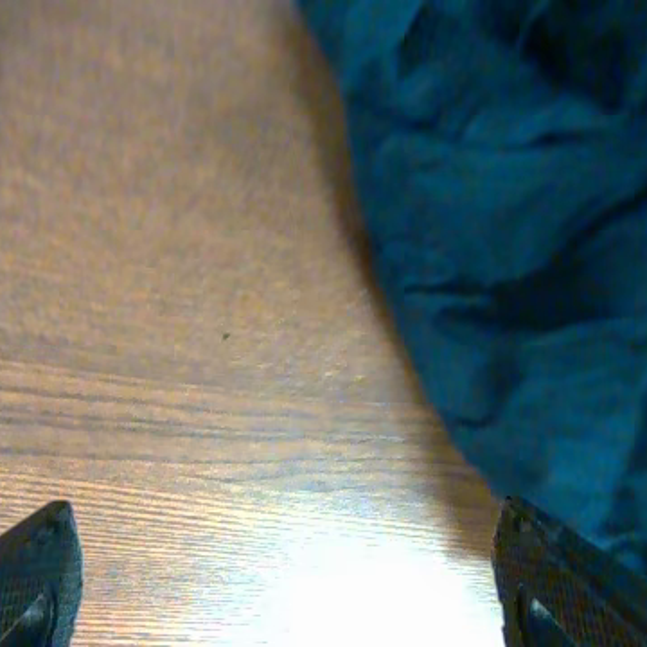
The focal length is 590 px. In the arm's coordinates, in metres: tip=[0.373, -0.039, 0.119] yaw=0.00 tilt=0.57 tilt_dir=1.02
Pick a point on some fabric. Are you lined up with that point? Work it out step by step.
Fabric: at (547, 114)
Going straight down, the gripper lands at: (174, 420)
Gap right in the picture ≈ 0.121 m
Gap up in the picture ≈ 0.112 m
Picture right, in the arm's axes = (cos(yaw), sin(yaw)) = (cos(0.00), sin(0.00)) = (1.000, 0.000)
Picture up, in the arm's axes = (-sin(yaw), cos(yaw)) = (0.000, 1.000)
Move = gap right × picture right + gap up × picture up = 0.121 × (1.000, 0.000) + 0.112 × (0.000, 1.000) = (0.121, 0.112) m
Goal = tip + move = (0.373, -0.039) + (0.121, 0.112) = (0.494, 0.073) m
Length of the move = √(0.121² + 0.112²) = 0.165 m
Lined up (within 0.02 m)? 0.165 ≥ 0.02, so no
